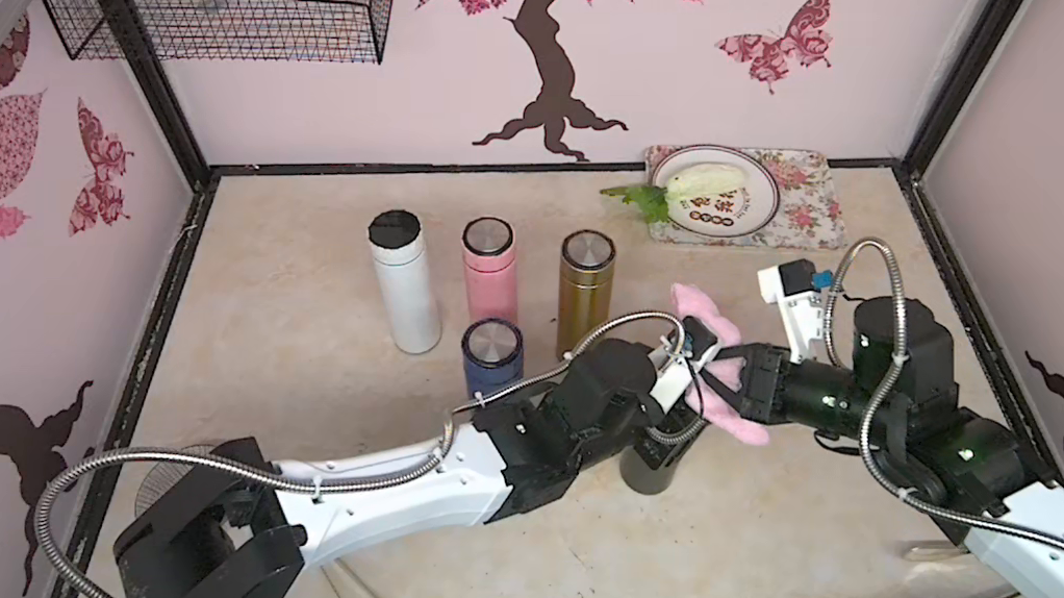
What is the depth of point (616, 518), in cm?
87.7
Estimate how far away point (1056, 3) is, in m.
1.007
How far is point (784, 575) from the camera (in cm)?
83.8
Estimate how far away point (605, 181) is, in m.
1.212
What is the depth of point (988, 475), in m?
0.531
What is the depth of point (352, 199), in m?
1.206
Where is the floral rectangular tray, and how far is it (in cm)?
(807, 215), 117.5 cm
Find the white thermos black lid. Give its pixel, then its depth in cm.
(396, 241), 84.8 cm
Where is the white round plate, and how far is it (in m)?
(762, 184), 1.185 m
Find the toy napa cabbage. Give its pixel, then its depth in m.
(715, 195), 1.178 m
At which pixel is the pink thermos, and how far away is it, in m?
(488, 241), 0.862 m
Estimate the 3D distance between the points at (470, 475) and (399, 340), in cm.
48.4
